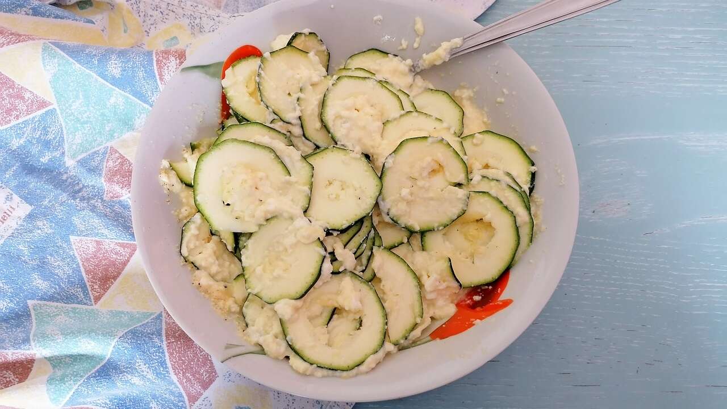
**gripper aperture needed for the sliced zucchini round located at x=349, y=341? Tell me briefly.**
That'd be about 5.0 cm.

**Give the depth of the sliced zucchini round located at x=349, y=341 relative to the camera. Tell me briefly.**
About 27.6 cm.

